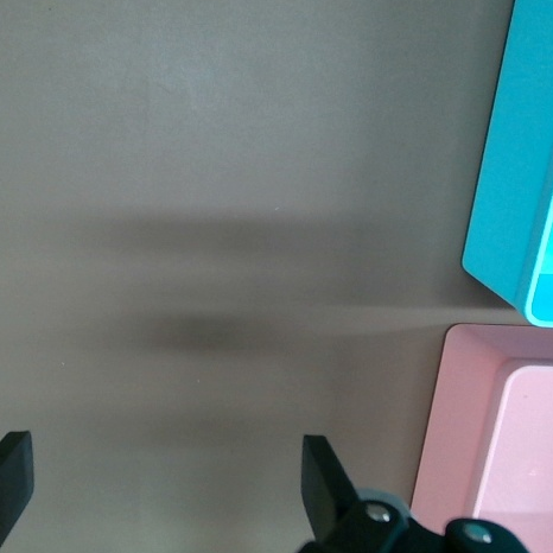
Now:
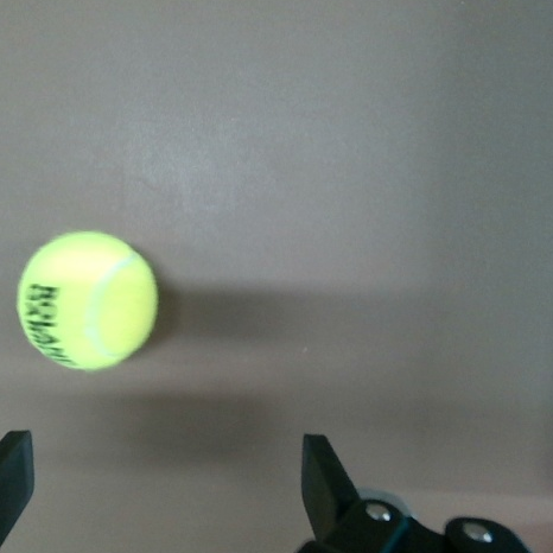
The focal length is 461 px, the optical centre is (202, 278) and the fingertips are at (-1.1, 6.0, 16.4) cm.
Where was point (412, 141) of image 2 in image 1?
[354, 53]
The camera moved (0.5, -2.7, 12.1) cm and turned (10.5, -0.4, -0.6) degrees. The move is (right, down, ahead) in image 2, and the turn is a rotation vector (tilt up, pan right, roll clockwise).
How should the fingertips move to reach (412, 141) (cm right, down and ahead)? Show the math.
In image 1: (354, 53)
Lens distortion: small
Without the rotation = (354, 53) rotated by (-10.5, 0.4, 0.6) degrees = (349, 151)
Shift in x = 349 - 412 = -63 px
Pixels from centre = 349 - 202 = 147 px
Depth = (focal length * move right - pixels from centre * move ahead) / shift = (461 * 0.5 - 147 * 12.1) / (-63) = (230.5 - 1778.7) / (-63) = -1548.2 / (-63) = 24.6 cm
Right of the camera = (x - centre x) * depth / focal length = (412 - 202) * 24.6 / 461 = 11.2 cm
Down from the camera = (y - centre y) * depth / focal length = (141 - 278) * 24.6 / 461 = -7.3 cm
From the fingertips = (right, down, depth) - fingertips = (11.2, -7.3, 24.6) - (-1.1, 6.0, 16.4) = (12.3, -13.3, 8.2) cm
Between the fingers? no
